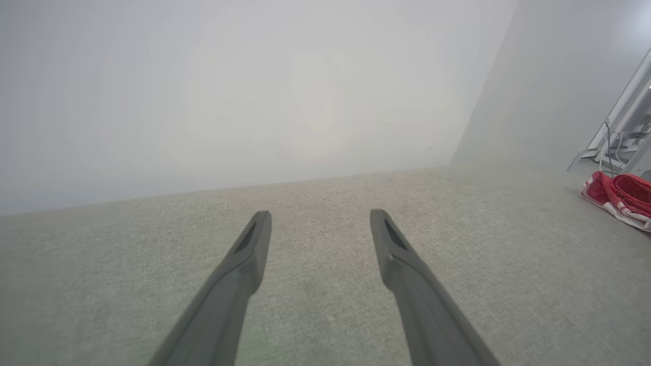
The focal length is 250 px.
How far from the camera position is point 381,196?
0.871 feet

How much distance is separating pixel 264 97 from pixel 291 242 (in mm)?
265

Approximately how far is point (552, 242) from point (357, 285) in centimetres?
19.5

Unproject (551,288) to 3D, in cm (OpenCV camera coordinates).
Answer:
(16.8, 8.4, 18.0)

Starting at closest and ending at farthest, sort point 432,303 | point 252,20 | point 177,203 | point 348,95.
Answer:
point 432,303, point 177,203, point 252,20, point 348,95

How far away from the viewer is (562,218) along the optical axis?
0.848 feet

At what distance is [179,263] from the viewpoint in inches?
6.99

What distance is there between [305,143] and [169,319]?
0.35 meters

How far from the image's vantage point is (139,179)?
1.206ft

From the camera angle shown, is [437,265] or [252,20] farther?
[252,20]

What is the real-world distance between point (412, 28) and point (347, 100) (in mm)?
168

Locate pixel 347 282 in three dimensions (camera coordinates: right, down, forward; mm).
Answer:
(15, 73, 172)

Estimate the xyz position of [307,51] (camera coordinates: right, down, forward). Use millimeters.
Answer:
(-27, -191, 378)

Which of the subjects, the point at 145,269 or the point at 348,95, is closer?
the point at 145,269

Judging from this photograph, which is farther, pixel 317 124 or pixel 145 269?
pixel 317 124

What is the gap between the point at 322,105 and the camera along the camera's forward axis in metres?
0.44

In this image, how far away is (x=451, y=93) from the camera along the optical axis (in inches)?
22.09

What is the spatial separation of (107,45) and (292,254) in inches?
12.64

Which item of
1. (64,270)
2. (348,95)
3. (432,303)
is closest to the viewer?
(432,303)

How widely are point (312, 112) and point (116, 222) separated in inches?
12.36

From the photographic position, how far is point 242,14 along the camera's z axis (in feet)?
1.04

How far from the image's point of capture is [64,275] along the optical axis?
6.44 inches

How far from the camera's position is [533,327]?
155 millimetres
